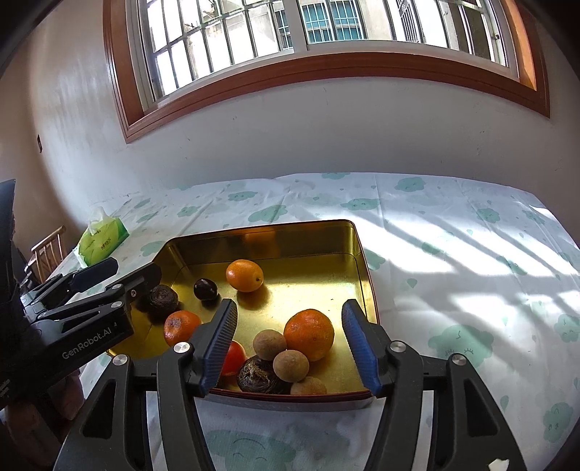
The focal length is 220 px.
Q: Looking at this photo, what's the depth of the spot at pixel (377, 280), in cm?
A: 21.9 centimeters.
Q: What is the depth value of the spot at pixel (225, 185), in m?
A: It's about 0.519 meters away.
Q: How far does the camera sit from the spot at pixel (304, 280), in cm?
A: 24.0 centimeters or so.
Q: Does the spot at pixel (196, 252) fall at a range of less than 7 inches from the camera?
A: no
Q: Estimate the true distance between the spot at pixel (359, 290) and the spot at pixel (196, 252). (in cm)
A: 20.6 centimeters or so.
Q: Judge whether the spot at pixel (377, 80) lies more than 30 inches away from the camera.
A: no
